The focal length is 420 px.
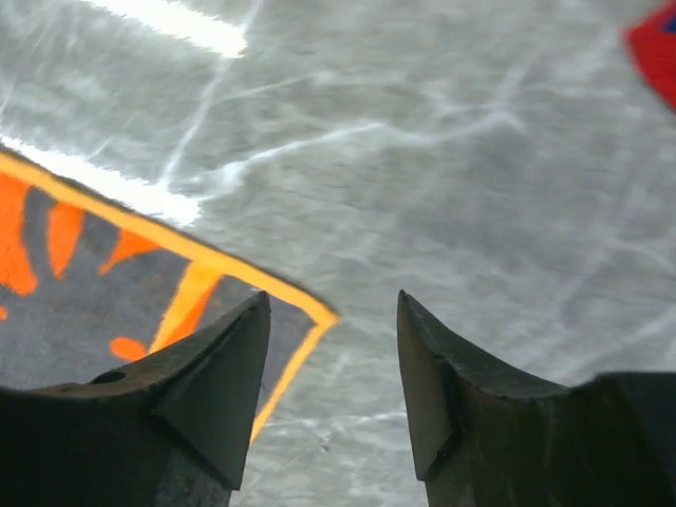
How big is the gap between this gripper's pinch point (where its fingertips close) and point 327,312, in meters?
0.094

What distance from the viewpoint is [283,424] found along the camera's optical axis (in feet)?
0.888

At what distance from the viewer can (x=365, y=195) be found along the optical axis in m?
0.217

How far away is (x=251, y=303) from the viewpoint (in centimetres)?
13.3

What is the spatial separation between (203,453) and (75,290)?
0.195m

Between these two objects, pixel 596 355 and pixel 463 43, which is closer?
pixel 463 43

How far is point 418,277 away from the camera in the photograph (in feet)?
0.770

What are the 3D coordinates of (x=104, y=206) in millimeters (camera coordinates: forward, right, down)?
(214, -126, -23)

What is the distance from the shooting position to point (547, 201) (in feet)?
0.725

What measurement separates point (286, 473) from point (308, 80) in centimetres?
25.4

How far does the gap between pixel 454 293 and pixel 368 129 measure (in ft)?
0.344

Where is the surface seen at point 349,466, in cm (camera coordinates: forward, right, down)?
(28.7, 0.2, 15.0)

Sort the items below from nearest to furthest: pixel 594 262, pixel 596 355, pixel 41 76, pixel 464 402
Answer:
pixel 464 402 → pixel 41 76 → pixel 594 262 → pixel 596 355

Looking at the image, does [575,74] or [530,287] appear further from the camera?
[530,287]

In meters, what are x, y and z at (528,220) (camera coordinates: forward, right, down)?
(0.225, 0.099, -0.017)

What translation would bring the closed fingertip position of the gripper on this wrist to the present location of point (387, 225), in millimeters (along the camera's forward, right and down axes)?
(74, 27, -32)

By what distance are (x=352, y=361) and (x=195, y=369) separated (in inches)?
7.13

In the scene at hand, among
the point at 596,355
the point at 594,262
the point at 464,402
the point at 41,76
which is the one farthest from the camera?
the point at 596,355

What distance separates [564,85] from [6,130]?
0.272 metres

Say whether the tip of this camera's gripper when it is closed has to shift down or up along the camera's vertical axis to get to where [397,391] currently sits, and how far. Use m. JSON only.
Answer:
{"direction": "down", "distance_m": 0.071}

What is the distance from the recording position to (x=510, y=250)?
0.757 ft

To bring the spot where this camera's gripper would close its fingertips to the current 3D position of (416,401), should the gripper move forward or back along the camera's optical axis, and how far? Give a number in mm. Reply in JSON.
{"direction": "back", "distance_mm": 43}

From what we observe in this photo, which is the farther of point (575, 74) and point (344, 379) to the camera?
point (344, 379)

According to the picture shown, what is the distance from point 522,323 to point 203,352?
0.690ft

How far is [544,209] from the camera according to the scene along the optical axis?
0.730 ft

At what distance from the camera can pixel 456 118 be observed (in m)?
0.204

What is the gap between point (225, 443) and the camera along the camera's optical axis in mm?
97
